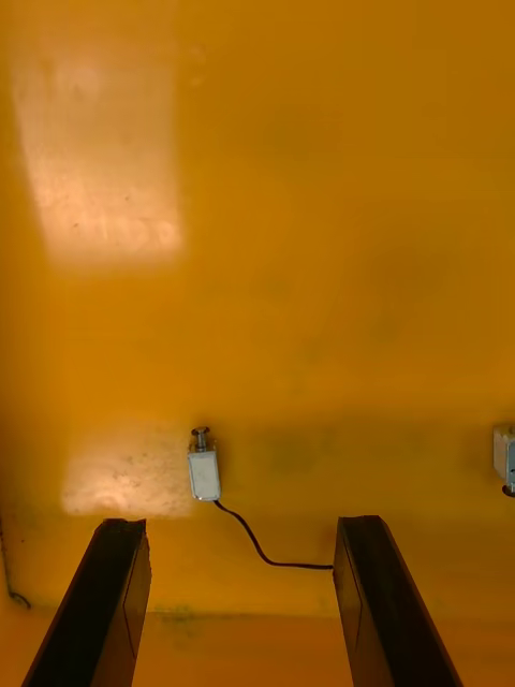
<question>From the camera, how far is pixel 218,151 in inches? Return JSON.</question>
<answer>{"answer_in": 5.5}</answer>
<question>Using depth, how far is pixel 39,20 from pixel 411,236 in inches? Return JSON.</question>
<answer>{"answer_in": 5.4}</answer>
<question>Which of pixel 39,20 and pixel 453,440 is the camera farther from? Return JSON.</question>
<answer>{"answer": "pixel 453,440"}</answer>
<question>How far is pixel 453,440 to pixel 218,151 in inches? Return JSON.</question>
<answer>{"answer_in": 5.5}</answer>
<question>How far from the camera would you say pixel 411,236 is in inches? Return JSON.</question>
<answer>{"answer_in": 5.7}</answer>
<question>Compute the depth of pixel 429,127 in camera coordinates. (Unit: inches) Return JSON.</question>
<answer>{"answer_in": 5.4}</answer>
